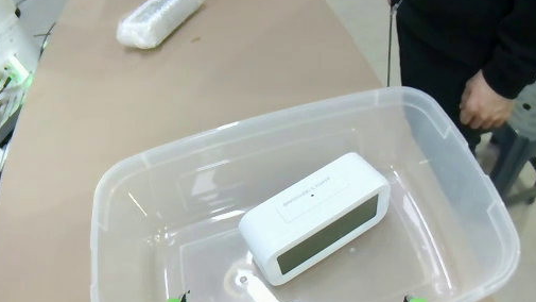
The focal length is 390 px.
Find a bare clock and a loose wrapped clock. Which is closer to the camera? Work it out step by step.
Bare clock: at (317, 218), depth ≈ 31.8 cm
Loose wrapped clock: at (158, 15), depth ≈ 58.7 cm
Depths: 31.8 < 58.7
Closer: bare clock
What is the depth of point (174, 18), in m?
0.618
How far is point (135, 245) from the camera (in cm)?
37.2
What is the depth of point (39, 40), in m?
1.029
